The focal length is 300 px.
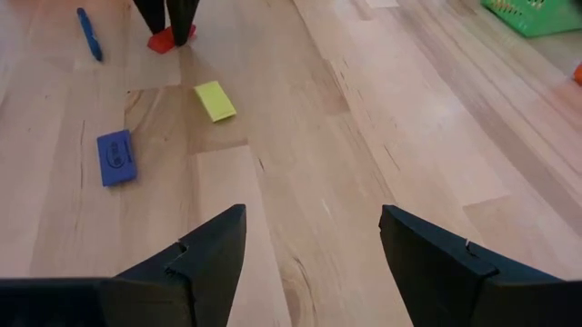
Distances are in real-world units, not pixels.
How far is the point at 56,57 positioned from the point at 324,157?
262 mm

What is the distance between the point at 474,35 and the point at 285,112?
10.43 inches

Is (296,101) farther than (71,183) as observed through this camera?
Yes

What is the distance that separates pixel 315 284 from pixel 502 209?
0.151 m

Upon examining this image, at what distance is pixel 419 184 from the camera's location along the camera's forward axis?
0.221m

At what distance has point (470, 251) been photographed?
7.0 cm

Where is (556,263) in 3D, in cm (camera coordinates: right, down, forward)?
(17.7, 6.5, 19.4)

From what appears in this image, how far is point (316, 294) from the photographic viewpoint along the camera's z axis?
17.2cm

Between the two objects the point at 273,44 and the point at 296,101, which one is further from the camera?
the point at 273,44

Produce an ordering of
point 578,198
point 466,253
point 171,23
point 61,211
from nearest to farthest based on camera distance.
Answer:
1. point 466,253
2. point 61,211
3. point 578,198
4. point 171,23

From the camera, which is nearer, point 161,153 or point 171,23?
point 161,153

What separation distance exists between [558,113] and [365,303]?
27.2 cm

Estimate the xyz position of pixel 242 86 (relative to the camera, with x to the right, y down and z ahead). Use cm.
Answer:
(-4.2, -7.1, 26.6)

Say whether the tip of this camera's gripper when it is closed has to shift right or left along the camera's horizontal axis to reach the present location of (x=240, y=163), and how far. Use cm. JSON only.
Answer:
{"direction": "left", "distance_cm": 4.6}

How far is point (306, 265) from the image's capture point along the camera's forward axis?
181 millimetres

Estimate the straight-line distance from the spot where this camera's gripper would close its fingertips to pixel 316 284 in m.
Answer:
0.084

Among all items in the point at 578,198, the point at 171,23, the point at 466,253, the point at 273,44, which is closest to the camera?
the point at 466,253

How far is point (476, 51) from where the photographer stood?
329 millimetres

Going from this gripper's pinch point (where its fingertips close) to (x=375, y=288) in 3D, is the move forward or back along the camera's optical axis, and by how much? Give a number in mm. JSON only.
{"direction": "forward", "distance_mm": 67}

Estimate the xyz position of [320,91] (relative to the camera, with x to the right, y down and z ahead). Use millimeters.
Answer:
(29, -68, 271)

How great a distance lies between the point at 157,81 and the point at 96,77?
53 millimetres

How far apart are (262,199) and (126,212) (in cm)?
8.8

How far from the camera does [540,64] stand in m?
0.325

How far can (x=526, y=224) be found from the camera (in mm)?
208

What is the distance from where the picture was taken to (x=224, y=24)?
0.318 metres

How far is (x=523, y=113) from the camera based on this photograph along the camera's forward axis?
0.276 meters

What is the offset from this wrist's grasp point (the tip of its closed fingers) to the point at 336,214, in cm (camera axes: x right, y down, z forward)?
(2.2, 1.5, 9.2)
